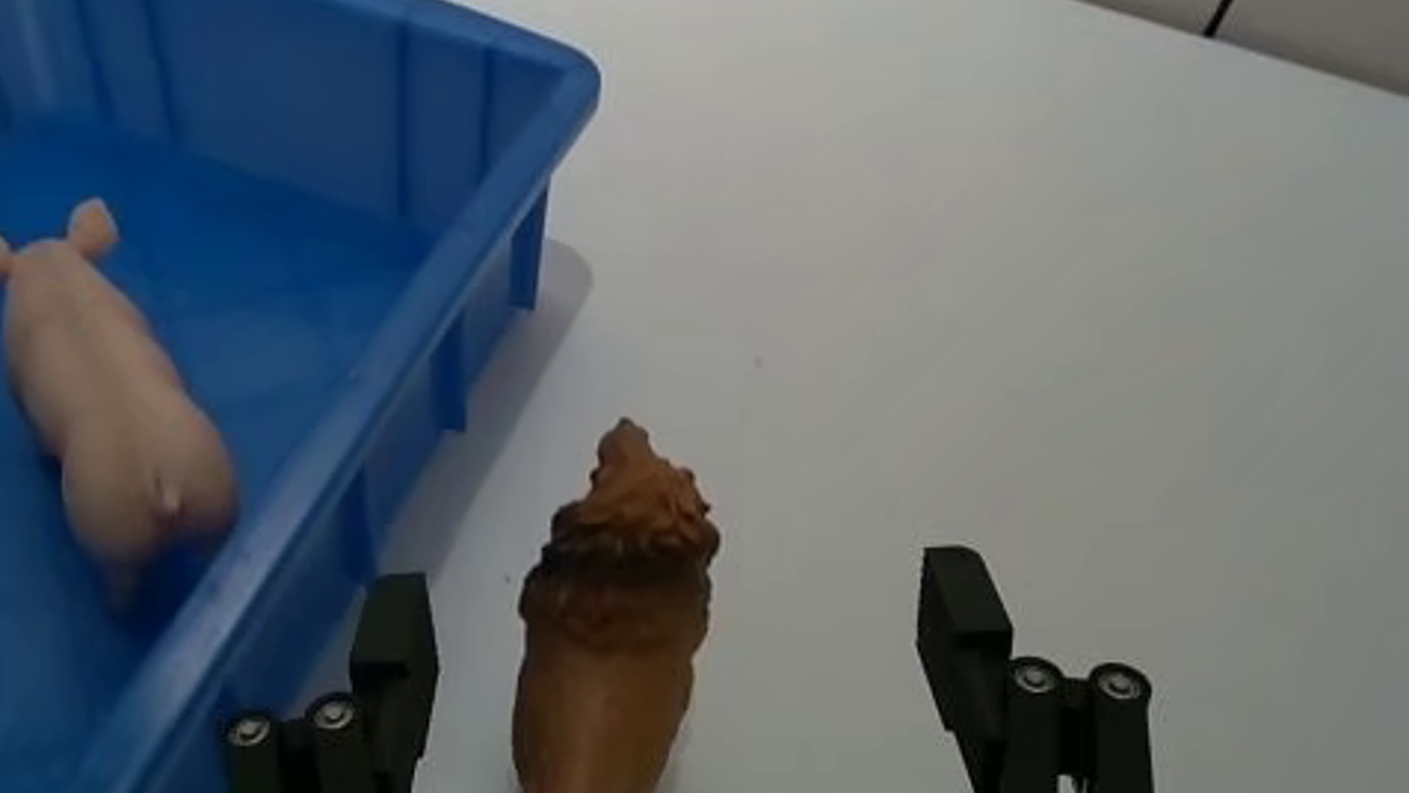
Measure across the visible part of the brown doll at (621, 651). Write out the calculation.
True span ≈ 2.9 cm
Opposite edges: (526, 639), (693, 660)
Span in pixels = sqrt((693 - 526)^2 + (660 - 639)^2) = 168 px
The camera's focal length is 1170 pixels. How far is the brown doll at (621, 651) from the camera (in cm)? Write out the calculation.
Depth = focal length * true span / span in pixels = 1170 * 2.9 / 168 = 20.2 cm
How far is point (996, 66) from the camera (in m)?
0.453
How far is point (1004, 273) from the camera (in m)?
0.367
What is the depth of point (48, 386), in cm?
22.5
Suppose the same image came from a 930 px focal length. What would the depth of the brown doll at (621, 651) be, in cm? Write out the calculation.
Depth = focal length * true span / span in pixels = 930 * 2.9 / 168 = 16.1 cm
